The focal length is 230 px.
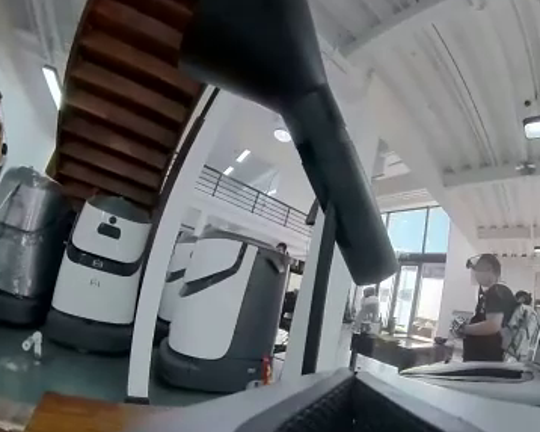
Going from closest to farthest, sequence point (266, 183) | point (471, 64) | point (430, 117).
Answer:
point (471, 64), point (430, 117), point (266, 183)

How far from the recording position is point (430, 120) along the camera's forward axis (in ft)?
5.974

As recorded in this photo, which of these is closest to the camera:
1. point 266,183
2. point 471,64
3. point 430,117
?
point 471,64

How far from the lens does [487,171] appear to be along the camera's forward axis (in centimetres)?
183.6

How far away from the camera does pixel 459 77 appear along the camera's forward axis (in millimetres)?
1306

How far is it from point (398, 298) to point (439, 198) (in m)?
5.072

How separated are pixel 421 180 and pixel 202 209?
5.993 metres

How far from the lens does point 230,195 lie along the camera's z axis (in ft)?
24.797

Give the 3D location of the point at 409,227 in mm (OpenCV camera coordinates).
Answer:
(4718, 249, 6829)

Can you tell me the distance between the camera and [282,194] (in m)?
8.227

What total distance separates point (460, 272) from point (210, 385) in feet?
21.157

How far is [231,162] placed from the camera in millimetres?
7306

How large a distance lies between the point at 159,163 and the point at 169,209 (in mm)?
1536

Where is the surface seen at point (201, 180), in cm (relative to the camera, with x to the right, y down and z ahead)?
(-207.3, -107.8, 726.9)

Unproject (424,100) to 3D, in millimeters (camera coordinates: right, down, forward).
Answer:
(1282, -1124, 1680)

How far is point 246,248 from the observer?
152.0 centimetres

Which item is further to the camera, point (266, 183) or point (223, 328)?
point (266, 183)

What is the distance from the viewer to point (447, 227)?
554.6cm

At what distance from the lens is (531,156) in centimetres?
137.3

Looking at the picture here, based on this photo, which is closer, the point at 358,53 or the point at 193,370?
the point at 193,370

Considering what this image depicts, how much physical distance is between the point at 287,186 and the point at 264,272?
6.729m

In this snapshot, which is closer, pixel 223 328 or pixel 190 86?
pixel 223 328

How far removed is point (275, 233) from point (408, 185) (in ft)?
15.355
